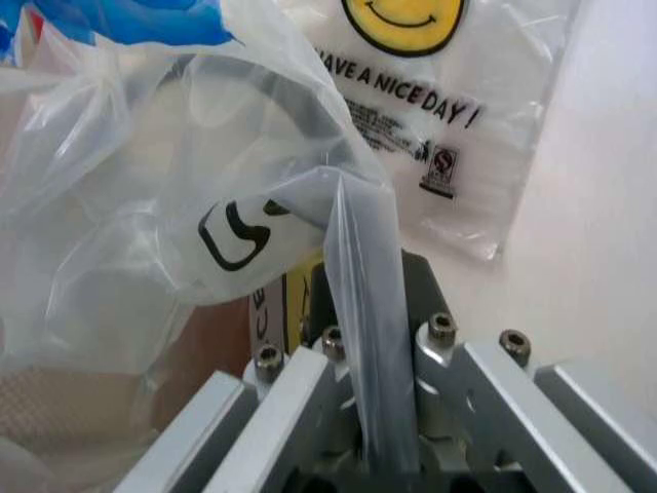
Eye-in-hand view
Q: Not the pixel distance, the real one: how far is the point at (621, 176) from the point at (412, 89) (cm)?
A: Roughly 19.6 cm.
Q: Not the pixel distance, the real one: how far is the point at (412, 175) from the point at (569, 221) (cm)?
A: Roughly 15.7 cm.
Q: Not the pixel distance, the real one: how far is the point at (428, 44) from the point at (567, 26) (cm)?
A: Roughly 11.3 cm.
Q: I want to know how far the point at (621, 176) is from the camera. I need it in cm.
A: Roughly 29.0 cm.
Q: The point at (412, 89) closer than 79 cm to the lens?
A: Yep.
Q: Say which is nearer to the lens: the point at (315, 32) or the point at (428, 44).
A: The point at (428, 44).
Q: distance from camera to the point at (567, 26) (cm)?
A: Roughly 27.4 cm.
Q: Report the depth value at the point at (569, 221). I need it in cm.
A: Roughly 32.4 cm.
